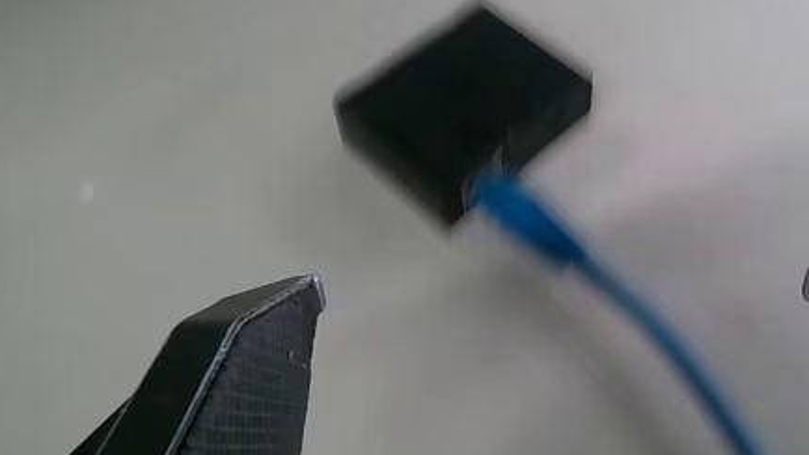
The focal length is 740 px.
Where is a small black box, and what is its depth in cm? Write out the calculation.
Location: (476, 97)
Edges: (383, 169), (536, 44)
Size in pixels = sqrt((536 - 383)**2 + (169 - 44)**2) = 198 px
Physical size ~ 5.2 cm
Distance = focal length * physical size / size in pixels = 740 * 5.2 / 198 = 19.4 cm
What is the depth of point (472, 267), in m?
0.170
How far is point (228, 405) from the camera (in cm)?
7.0
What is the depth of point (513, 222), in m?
0.167
